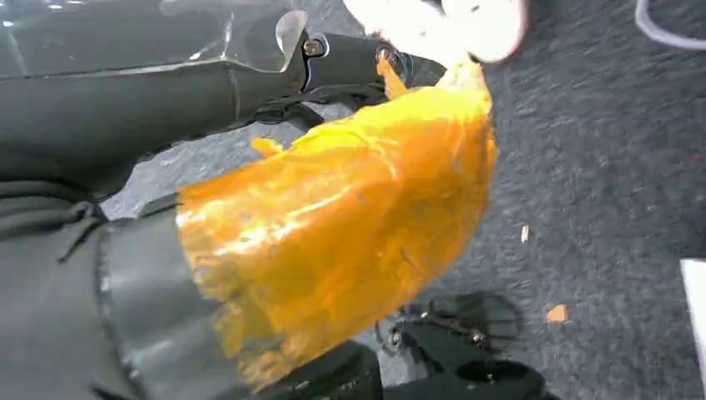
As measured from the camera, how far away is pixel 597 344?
1.706 ft

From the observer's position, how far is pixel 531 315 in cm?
55.5

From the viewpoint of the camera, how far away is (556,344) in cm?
53.9

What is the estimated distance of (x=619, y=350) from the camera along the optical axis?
1.671 feet

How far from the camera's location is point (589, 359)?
521 millimetres

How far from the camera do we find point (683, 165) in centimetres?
50.8

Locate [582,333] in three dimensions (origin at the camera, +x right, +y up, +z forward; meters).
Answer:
(0.339, -0.194, 0.527)

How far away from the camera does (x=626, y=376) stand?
0.503m

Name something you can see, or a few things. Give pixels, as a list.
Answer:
- orange glossy covering [350,217]

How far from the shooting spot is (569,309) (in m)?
0.537
